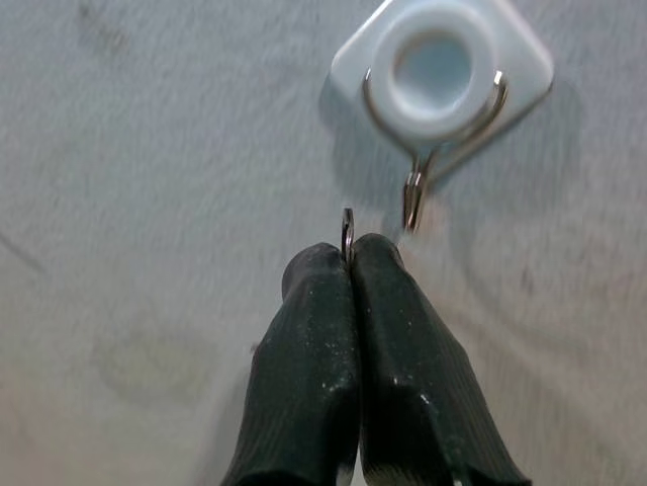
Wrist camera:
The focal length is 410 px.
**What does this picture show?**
A gripper with dark fingers pinches a small piece of metal near a white plastic fixture that has a metal wire loop around its round knob, against a pale, stained surface.

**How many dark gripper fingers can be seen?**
There are two dark gripper fingers.

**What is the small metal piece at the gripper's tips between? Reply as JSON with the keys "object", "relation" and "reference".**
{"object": "small metal piece", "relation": "between", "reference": "gripper fingertips"}

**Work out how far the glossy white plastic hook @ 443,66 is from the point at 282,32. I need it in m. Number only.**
0.048

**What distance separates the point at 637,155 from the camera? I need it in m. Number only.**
0.099

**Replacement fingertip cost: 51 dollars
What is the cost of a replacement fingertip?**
A replacement fingertip costs 51 dollars.

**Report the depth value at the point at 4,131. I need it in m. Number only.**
0.169

